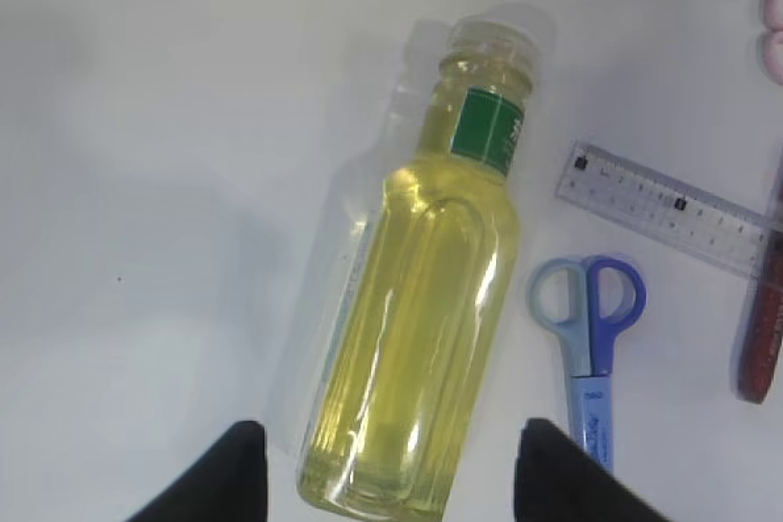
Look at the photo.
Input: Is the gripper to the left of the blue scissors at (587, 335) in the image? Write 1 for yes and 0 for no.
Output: 1
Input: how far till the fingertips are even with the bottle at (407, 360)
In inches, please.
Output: Around 4.7 inches.
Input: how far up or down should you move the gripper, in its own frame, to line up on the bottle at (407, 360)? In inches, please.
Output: Down by 1.5 inches.
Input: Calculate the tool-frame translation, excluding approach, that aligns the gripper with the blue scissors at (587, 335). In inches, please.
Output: Right by 3.7 inches, down by 2.1 inches.
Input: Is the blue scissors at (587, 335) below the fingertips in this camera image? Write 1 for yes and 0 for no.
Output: 0.
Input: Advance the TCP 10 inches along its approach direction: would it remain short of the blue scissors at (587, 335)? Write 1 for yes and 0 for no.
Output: 0
